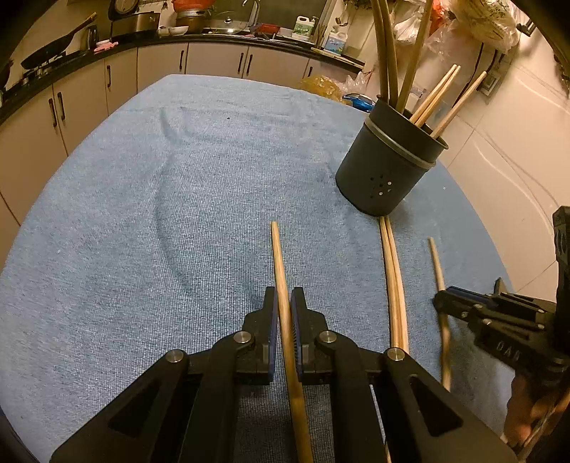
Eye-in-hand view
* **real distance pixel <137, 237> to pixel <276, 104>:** 0.31 meters.
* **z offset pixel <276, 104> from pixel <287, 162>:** 0.10 meters.
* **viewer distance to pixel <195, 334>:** 0.10 meters.
